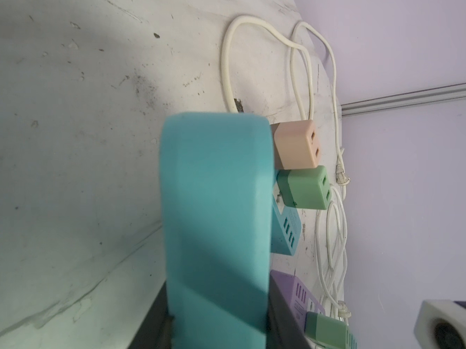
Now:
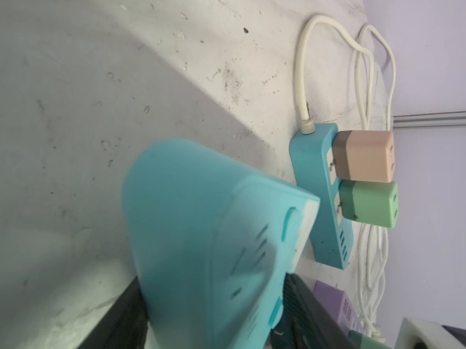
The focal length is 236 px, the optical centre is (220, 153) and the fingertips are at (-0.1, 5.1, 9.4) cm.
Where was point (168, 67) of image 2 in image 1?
[59, 79]
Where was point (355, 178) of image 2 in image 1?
[287, 167]
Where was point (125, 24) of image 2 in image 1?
out of view
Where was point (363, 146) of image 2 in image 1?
[288, 136]
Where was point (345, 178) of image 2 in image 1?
[280, 169]
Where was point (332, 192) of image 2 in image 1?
[269, 183]
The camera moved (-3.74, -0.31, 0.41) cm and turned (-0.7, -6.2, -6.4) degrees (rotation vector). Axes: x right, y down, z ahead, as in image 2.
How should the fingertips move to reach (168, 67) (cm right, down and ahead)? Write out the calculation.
Match in image 1: (59, 79)
Lens distortion: small
With the camera's turn undone = (59, 79) rotated by (0.7, 6.2, 6.4) degrees = (102, 65)
Parallax in x = 102 − 168 = -66 px
Pixels from centre = 102 − 220 = -118 px
Depth = (focal length × move right − pixels from centre × move ahead) / parallax = (236 × (-3.74) − (-118) × 0.41) / (-66) = (-882.64 − (-48.38)) / (-66) = -834.26 / (-66) = 12.6 cm
Right of the camera ≈ -2.8 cm
Down from the camera ≈ -4.3 cm
From the fingertips = (right, down, depth) − fingertips = (-2.8, -4.3, 12.6) − (-0.1, 5.1, 9.4) = (-2.7, -9.4, 3.2) cm
Is that point where the fingertips would close? no
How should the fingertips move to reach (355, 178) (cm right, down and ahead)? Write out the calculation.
Match in image 1: (287, 167)
Lens distortion: small
With the camera's turn undone = (287, 167) rotated by (0.7, 6.2, 6.4) degrees = (314, 174)
Parallax in x = 314 − 355 = -41 px
Pixels from centre = 314 − 220 = 94 px
Depth = (focal length × move right − pixels from centre × move ahead) / parallax = (236 × (-3.74) − 94 × 0.41) / (-41) = (-882.64 − 38.54) / (-41) = -921.18 / (-41) = 22.5 cm
Right of the camera ≈ 12.9 cm
Down from the camera ≈ 2.2 cm
From the fingertips = (right, down, depth) − fingertips = (12.9, 2.2, 22.5) − (-0.1, 5.1, 9.4) = (13.0, -2.9, 13.1) cm
Is that point where the fingertips would close? no
